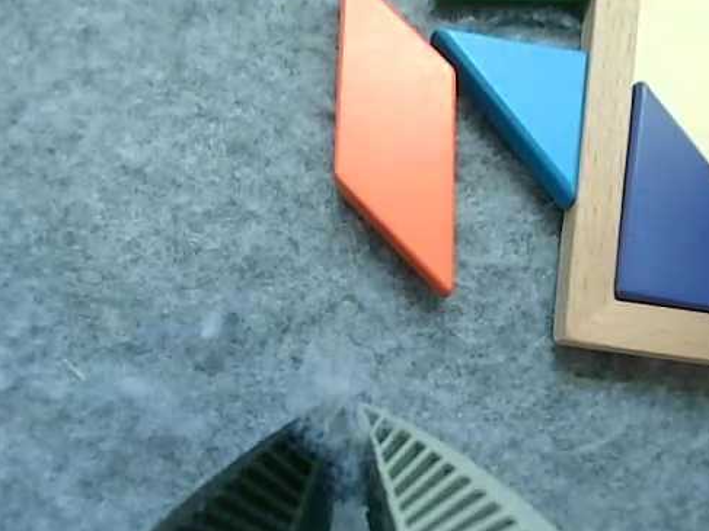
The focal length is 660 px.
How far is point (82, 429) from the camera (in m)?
0.134
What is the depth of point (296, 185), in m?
0.143
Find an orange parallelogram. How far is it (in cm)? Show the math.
Position in the image: (395, 112)
Edge pixels: (337, 130), (455, 131)
Apparent size = sqrt((455 - 337)**2 + (131 - 130)**2) = 118 px
Actual size ~ 2.4 cm
Depth = focal length * actual size / apparent size = 660 * 2.4 / 118 = 13.4 cm
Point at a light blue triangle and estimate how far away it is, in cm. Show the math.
Position in the image: (527, 86)
Edge pixels: (496, 124), (581, 52)
Apparent size = sqrt((581 - 496)**2 + (124 - 52)**2) = 111 px
Actual size ~ 2.4 cm
Depth = focal length * actual size / apparent size = 660 * 2.4 / 111 = 14.3 cm
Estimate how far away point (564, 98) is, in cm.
14.0
